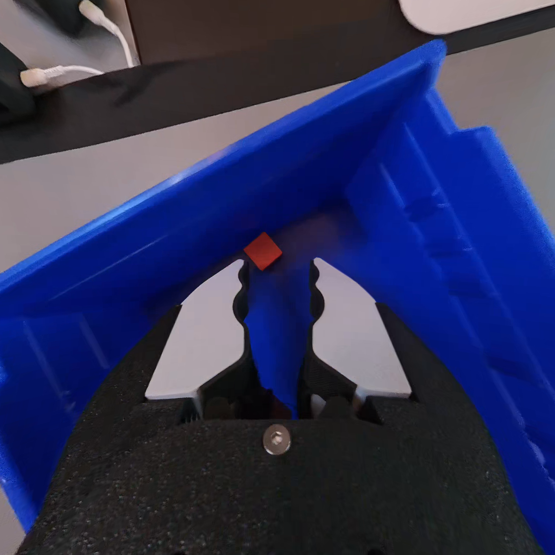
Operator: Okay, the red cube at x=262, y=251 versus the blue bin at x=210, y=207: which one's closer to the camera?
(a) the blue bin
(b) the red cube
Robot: a
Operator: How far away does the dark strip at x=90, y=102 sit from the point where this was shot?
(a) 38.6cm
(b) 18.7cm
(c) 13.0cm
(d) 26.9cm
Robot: b
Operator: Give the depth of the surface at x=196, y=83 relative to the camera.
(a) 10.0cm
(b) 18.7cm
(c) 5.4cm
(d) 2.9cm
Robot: b
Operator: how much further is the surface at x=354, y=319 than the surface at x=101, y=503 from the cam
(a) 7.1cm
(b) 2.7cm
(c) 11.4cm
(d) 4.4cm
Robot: d
